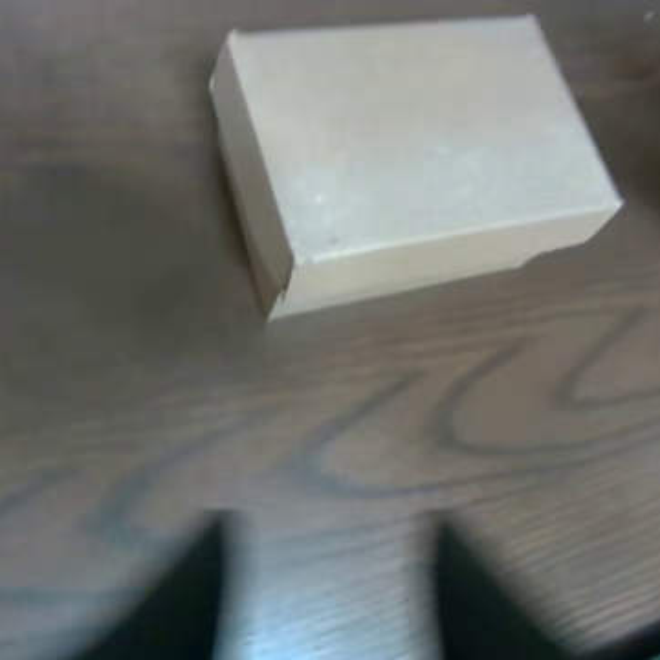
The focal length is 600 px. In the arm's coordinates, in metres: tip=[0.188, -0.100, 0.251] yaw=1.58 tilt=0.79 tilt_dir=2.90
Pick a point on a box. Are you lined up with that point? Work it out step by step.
Box: pixel (417, 171)
Where the gripper would land if it went straight down: (212, 524)
Error right in the image ≈ 0.086 m
Error up in the image ≈ 0.174 m
Image right, in the arm's axes = (cos(yaw), sin(yaw)) = (cos(1.58), sin(1.58)) = (-0.009, 1.000)
Image up, in the arm's axes = (-sin(yaw), cos(yaw)) = (-1.000, -0.009)
Move = error right × image right + error up × image up = 0.086 × (-0.009, 1.000) + 0.174 × (-1.000, -0.009) = (-0.175, 0.084) m
Target = tip + move = (0.188, -0.100) + (-0.175, 0.084) = (0.013, -0.016) m
Length of the move = √((-0.175)² + 0.084²) = 0.194 m
Lined up (within 0.02 m)? 0.194 ≥ 0.02, so no
